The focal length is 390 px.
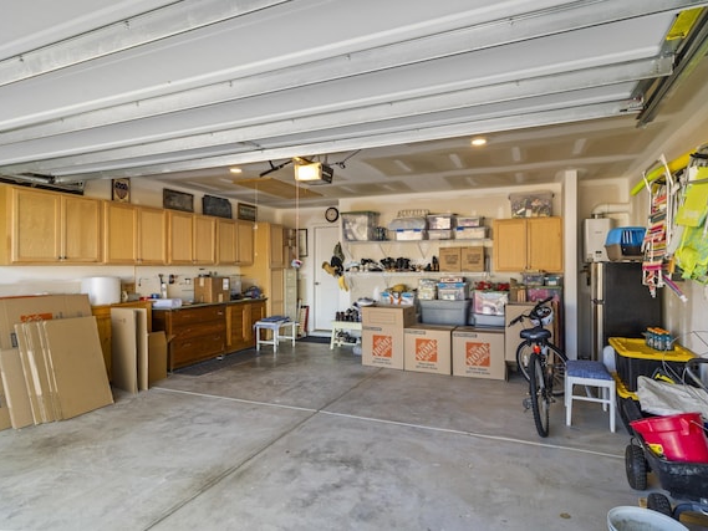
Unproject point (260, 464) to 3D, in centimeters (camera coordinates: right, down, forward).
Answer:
(-63, 136, 273)

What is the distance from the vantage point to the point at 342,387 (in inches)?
174

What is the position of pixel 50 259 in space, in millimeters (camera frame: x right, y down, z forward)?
(-3135, -64, 4221)

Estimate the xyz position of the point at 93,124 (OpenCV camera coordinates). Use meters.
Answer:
(-1.55, -0.84, 2.43)

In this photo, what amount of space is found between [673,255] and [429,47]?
1910 millimetres

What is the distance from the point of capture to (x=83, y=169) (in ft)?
12.7

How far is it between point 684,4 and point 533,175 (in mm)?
4137

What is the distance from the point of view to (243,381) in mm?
4742

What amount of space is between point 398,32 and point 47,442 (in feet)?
12.5

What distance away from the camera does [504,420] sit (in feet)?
11.1

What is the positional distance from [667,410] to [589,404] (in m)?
1.89

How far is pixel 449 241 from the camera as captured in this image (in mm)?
6053

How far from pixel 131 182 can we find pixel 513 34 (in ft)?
17.0

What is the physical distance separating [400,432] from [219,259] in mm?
4214

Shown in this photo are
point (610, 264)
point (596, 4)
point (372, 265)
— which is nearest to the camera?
point (596, 4)

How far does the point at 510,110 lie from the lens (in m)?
2.20

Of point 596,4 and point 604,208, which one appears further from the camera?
point 604,208

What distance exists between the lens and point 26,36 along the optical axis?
1594 mm

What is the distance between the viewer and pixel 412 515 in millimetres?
2136

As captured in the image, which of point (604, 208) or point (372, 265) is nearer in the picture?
point (604, 208)

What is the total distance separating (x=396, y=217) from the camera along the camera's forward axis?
642 cm

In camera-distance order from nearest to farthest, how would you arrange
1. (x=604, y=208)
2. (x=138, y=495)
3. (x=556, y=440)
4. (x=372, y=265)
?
(x=138, y=495), (x=556, y=440), (x=604, y=208), (x=372, y=265)

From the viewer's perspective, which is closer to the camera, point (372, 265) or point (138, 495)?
point (138, 495)
